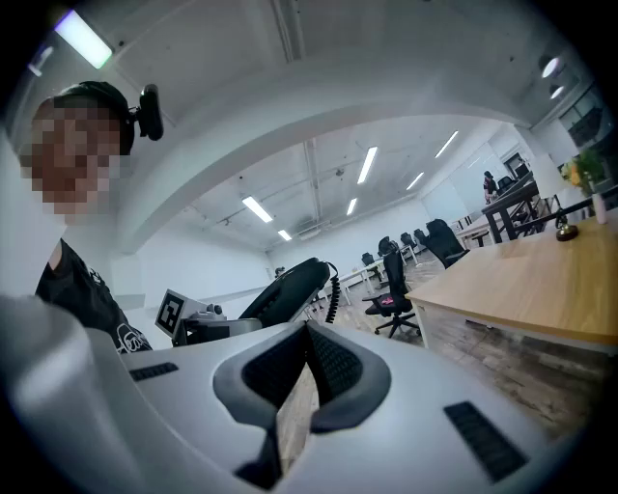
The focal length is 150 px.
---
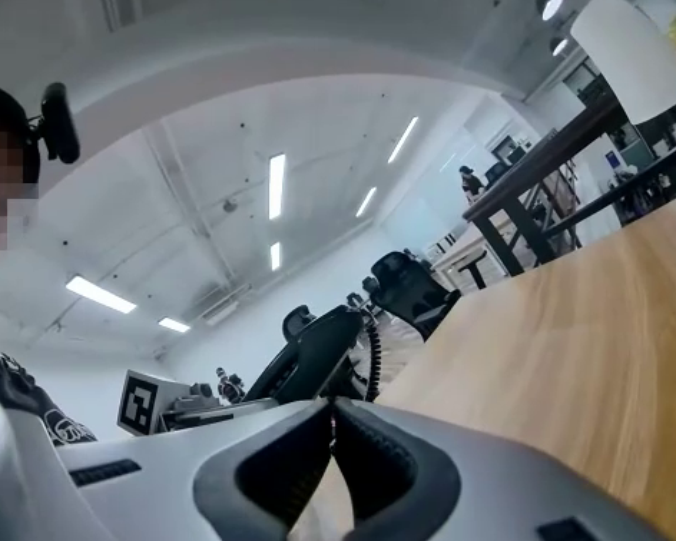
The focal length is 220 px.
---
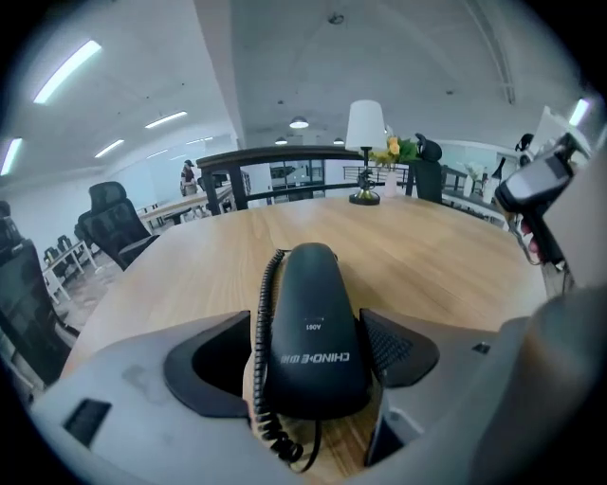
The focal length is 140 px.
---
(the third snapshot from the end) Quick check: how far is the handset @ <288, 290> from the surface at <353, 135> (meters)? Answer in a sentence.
From the handset @ <288, 290> to the surface at <353, 135> it is 3.83 meters.
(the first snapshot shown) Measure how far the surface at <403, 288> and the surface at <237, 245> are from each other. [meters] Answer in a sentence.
The vector from the surface at <403, 288> to the surface at <237, 245> has a length of 4.32 meters.
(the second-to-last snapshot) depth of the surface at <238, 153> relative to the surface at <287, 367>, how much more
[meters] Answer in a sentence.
The range offset of the surface at <238, 153> beyond the surface at <287, 367> is 2.57 meters.
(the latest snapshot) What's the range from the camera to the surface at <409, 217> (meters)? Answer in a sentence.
The picture puts the surface at <409, 217> at a depth of 0.38 meters.
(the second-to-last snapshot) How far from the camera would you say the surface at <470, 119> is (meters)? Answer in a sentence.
The distance from the camera to the surface at <470, 119> is 3.85 meters.
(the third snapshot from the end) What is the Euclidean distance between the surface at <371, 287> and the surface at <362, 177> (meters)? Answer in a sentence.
A string stretched from the surface at <371, 287> to the surface at <362, 177> would measure 2.85 meters.
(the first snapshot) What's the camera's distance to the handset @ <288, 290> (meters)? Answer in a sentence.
The range from the camera to the handset @ <288, 290> is 0.19 meters.
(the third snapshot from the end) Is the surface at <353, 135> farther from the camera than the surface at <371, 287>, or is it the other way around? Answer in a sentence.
Of the surface at <353, 135> and the surface at <371, 287>, the one farther from the camera is the surface at <371, 287>.
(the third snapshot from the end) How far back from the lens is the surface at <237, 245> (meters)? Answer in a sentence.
From where the picture was taken, the surface at <237, 245> is about 4.23 meters away.
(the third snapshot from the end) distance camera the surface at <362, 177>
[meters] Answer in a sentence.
From the look of it, the surface at <362, 177> is 3.22 meters from the camera.
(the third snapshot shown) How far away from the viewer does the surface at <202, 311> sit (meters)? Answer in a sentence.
The distance from the camera to the surface at <202, 311> comes out to 0.14 meters.
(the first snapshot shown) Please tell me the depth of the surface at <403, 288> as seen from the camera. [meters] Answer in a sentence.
The z-distance from the camera to the surface at <403, 288> is 1.42 meters.
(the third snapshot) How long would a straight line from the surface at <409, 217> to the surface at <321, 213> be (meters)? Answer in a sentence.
The direct distance between the surface at <409, 217> and the surface at <321, 213> works out to 0.28 meters.
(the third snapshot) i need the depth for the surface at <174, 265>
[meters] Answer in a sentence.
The surface at <174, 265> has a depth from the camera of 0.23 meters.
